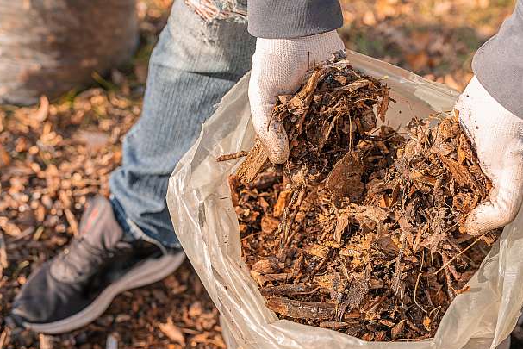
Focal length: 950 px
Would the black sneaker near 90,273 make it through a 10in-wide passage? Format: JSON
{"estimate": true}
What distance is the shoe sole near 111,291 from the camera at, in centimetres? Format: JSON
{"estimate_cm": 145.7}
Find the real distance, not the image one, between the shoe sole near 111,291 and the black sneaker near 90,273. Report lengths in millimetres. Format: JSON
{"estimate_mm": 44}
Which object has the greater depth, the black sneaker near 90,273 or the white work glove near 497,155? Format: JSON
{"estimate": "black sneaker"}
